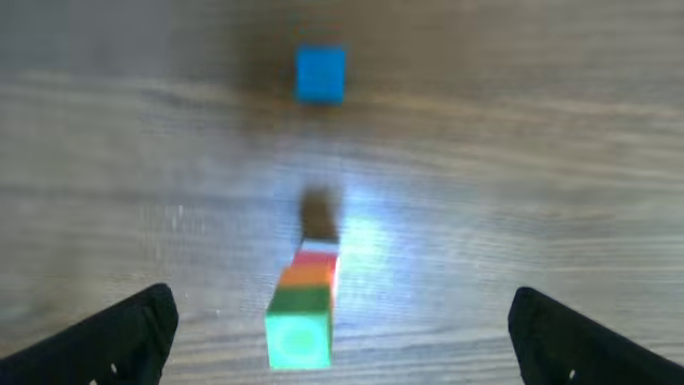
1. After rotating the image 180 degrees, would the blue cube at (319,73) be shown higher than the green cube at (300,332)?
No.
2. Reading the picture as a north-up map, is the blue cube at (319,73) further south than the green cube at (300,332)?
No.
